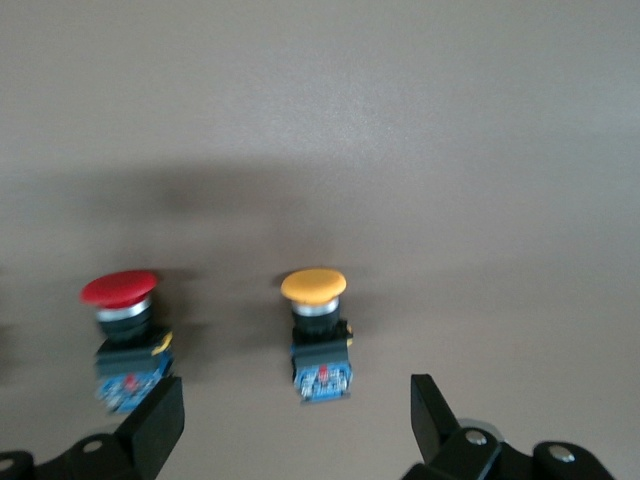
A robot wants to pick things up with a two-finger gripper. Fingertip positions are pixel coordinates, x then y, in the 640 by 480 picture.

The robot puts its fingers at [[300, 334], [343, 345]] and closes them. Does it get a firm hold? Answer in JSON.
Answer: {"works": false, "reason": "too_narrow"}

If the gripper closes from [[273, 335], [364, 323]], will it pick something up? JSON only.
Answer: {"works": true}

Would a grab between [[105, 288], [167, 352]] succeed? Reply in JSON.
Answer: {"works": false, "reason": "too_narrow"}

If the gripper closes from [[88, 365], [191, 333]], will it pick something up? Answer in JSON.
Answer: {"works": true}

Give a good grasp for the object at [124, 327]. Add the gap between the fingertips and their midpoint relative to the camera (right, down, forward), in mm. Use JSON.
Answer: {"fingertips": [[88, 342], [188, 329]], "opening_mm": 61, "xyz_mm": [-115, 59, 241]}

